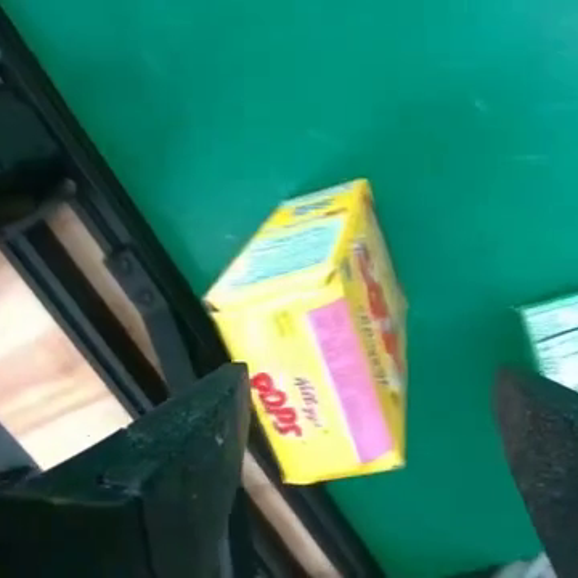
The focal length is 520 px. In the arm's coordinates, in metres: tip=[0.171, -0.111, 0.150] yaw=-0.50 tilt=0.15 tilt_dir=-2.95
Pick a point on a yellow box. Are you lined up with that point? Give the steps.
Yellow box: at (318, 334)
Going straight down, the gripper lands at: (384, 189)
Gap right in the image ≈ -0.017 m
Gap up in the image ≈ -0.015 m
Image right, in the arm's axes = (cos(yaw), sin(yaw)) = (cos(-0.50), sin(-0.50)) = (0.878, -0.479)
Image up, in the arm's axes = (-sin(yaw), cos(yaw)) = (0.479, 0.878)
Move = gap right × image right + gap up × image up = -0.017 × (0.878, -0.479) + (-0.015) × (0.479, 0.878) = (-0.022, -0.005) m
Goal = tip + move = (0.171, -0.111) + (-0.022, -0.005) = (0.149, -0.116) m
Distance to move = √((-0.022)² + (-0.005)²) = 0.023 m
Lined up (within 0.02 m)? 0.023 ≥ 0.02, so no
